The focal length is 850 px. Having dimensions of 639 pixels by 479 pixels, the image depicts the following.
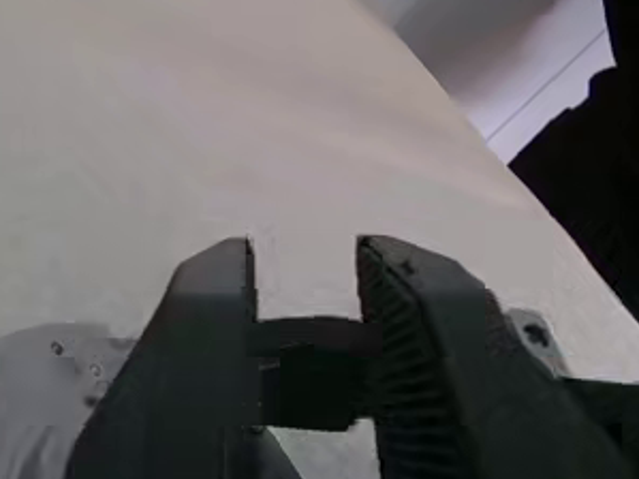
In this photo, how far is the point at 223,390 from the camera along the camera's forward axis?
0.067m

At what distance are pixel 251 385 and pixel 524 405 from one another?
0.021 metres

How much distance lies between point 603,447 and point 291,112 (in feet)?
1.296

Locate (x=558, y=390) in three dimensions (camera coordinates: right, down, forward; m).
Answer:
(0.019, 0.012, 0.072)

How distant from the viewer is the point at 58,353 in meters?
0.174

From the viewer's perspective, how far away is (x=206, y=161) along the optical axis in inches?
13.68

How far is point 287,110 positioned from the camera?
45.0 cm

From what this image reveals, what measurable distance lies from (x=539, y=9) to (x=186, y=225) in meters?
0.749

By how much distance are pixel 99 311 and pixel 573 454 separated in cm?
19.2

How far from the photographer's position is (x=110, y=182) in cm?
28.9

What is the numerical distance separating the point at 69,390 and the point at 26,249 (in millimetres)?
80

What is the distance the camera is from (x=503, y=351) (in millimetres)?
74

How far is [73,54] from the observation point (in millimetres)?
327

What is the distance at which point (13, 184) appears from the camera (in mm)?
252

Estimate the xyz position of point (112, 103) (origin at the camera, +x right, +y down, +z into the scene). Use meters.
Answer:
(-0.082, -0.053, 0.324)

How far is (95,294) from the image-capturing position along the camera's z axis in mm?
244

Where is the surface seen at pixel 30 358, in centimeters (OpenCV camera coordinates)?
(-5.9, 2.4, 16.8)
